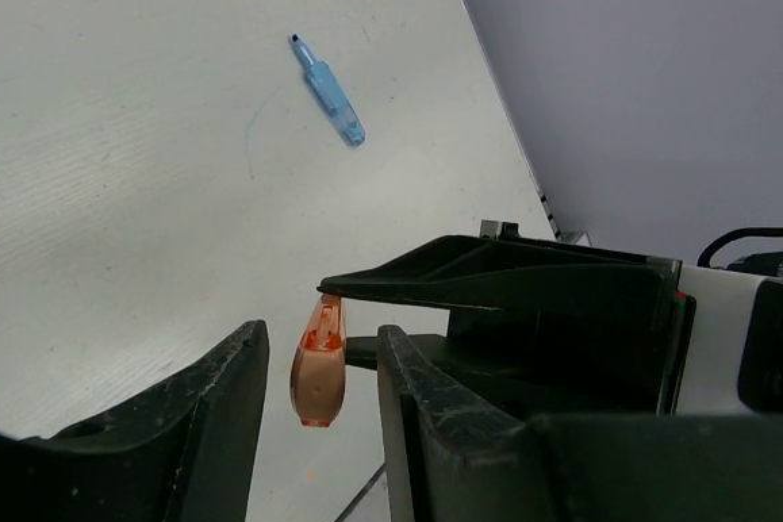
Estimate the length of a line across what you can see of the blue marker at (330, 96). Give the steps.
Real span ~ 11.7 cm
Opposite edges: (294, 34), (358, 145)
Span in pixels = sqrt((358 - 294)**2 + (145 - 34)**2) = 128 px
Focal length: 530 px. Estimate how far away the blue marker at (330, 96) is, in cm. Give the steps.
Depth = focal length * real span / span in pixels = 530 * 11.7 / 128 = 48.4 cm
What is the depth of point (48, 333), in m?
0.346
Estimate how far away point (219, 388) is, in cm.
9.6
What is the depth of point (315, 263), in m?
0.485
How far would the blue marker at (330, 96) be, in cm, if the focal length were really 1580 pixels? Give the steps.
Depth = focal length * real span / span in pixels = 1580 * 11.7 / 128 = 144.4 cm
